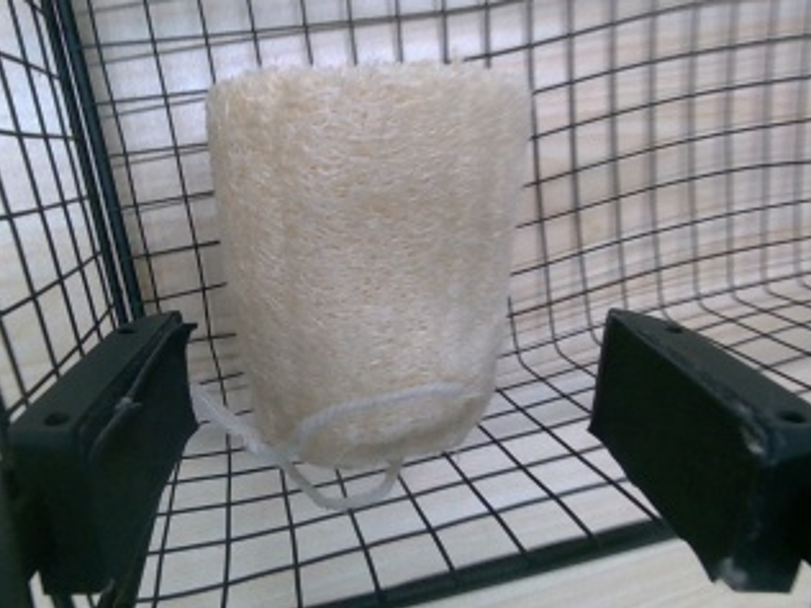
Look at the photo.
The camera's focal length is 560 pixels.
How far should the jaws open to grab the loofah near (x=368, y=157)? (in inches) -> 2.2
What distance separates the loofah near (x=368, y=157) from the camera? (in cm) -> 9.4
